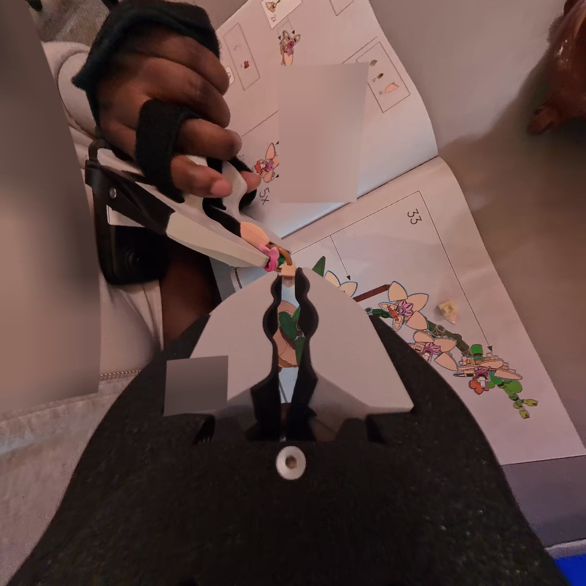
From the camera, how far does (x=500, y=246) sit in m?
0.15

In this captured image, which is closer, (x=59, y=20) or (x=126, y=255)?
(x=126, y=255)

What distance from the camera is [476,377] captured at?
156 millimetres

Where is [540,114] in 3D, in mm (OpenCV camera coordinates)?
(133, -96, 132)

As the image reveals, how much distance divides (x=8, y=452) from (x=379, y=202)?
258 mm

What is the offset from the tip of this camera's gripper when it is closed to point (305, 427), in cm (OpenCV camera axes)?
(1.1, 11.4, 4.6)

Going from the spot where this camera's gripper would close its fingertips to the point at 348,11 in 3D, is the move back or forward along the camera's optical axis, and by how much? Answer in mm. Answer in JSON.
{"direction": "forward", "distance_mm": 36}

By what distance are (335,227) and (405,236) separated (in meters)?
0.05

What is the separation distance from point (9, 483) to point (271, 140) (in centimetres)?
26.9

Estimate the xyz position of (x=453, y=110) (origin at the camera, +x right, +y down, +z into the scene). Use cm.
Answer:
(10.3, -11.7, 15.8)

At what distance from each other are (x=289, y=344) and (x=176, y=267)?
0.14 metres

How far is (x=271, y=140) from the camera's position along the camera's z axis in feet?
0.67

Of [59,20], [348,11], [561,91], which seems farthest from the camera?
[59,20]

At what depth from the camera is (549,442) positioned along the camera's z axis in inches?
5.67

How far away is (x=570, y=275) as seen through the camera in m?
0.14

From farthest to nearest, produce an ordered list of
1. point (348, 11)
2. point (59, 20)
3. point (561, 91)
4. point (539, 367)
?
1. point (59, 20)
2. point (348, 11)
3. point (539, 367)
4. point (561, 91)

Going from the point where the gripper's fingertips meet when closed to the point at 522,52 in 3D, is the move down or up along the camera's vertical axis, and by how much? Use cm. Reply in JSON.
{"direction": "up", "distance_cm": 13.1}

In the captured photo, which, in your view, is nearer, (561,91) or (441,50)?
(561,91)

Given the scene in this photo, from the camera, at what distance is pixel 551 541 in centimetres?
14.4

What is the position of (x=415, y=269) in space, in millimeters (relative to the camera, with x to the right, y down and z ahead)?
(83, -16, 168)

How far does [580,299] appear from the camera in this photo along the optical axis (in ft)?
0.45

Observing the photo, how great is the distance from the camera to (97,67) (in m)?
0.12

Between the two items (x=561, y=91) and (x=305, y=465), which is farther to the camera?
(x=561, y=91)

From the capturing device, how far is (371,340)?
0.274 ft

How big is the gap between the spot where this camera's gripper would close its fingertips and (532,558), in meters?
0.12

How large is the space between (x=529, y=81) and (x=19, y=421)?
33.7cm

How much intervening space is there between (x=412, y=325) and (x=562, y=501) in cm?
12.6
